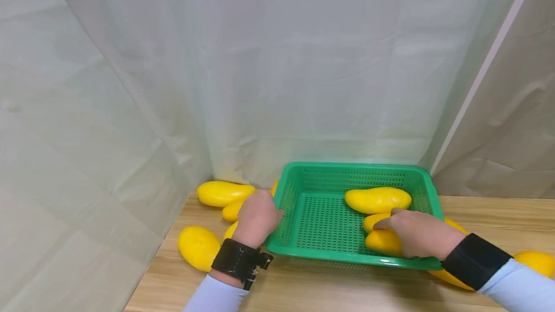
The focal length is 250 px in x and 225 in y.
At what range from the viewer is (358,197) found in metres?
0.60

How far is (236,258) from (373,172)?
39.8 cm

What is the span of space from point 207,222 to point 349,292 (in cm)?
39.2

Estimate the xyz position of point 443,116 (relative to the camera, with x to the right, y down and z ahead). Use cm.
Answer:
(33.2, -8.7, 47.6)

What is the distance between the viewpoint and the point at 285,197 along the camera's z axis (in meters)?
0.61

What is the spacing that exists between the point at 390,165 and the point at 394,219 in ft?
0.68

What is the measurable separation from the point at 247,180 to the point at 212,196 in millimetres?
104

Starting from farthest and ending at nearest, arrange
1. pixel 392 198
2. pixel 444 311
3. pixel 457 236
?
1. pixel 392 198
2. pixel 444 311
3. pixel 457 236

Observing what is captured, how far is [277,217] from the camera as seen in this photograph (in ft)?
1.49

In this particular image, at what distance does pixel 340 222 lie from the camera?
1.957 ft

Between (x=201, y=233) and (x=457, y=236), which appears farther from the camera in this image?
(x=201, y=233)

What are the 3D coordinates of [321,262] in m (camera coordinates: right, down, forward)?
(0.095, 0.258, 0.527)

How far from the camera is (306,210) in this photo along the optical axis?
63.9 cm

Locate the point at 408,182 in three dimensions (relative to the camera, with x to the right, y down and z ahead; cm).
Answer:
(32.2, 7.2, 58.6)

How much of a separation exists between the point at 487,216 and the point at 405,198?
0.20 meters

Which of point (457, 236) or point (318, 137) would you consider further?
point (318, 137)

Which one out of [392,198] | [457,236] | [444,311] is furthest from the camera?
[392,198]

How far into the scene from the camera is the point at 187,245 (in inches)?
21.73

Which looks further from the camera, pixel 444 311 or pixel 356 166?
pixel 356 166

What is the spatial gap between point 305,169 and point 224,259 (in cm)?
33.0

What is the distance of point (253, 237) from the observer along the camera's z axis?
15.80 inches

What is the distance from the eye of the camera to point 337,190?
664 mm

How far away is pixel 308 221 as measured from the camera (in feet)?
2.01
